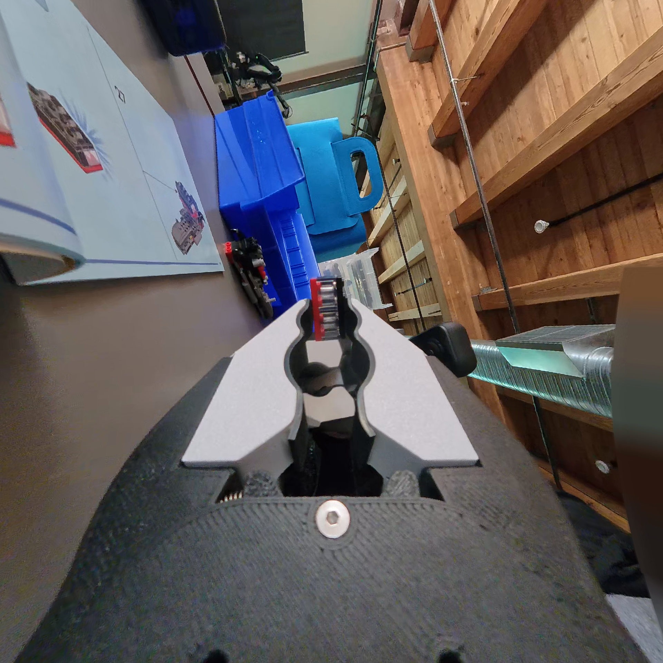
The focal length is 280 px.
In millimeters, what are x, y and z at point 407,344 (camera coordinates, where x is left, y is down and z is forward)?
(-27, 5, 100)

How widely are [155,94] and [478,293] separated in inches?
173.76

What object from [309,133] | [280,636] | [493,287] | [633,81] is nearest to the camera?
[280,636]

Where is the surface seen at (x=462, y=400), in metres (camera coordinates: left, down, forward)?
(-0.037, 0.019, 0.079)

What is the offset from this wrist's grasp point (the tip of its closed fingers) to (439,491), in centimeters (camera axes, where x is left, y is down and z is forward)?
(-2.2, 5.0, -9.4)

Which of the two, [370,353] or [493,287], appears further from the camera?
[493,287]

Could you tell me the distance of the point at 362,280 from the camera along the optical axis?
2.04 m

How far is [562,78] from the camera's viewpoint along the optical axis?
7.861ft

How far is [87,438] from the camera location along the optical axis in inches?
3.11

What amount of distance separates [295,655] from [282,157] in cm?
39.9

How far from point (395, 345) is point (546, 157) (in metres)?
3.28

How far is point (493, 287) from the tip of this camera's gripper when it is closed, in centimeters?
448.4

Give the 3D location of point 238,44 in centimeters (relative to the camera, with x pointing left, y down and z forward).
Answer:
(115.4, -357.5, 346.3)

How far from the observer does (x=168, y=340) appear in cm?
13.6

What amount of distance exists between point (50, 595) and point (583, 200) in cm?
355.7

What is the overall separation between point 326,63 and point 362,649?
5932 millimetres

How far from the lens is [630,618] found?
0.23 metres

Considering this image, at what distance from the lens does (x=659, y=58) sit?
158.8cm

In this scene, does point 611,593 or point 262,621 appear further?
point 611,593

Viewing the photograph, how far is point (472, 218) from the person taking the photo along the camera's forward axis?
12.182 feet

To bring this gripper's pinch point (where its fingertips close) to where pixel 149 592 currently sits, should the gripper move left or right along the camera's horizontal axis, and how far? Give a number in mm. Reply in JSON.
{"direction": "left", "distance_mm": 28}

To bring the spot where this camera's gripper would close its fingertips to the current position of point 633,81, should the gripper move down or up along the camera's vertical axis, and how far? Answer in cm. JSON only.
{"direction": "up", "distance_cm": 152.4}

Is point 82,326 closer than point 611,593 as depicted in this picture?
Yes

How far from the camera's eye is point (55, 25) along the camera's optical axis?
0.11 metres

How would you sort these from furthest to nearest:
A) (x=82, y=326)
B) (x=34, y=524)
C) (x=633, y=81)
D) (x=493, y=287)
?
(x=493, y=287) > (x=633, y=81) > (x=82, y=326) > (x=34, y=524)

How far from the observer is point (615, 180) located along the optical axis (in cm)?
219.9

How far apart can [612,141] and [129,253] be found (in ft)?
11.09
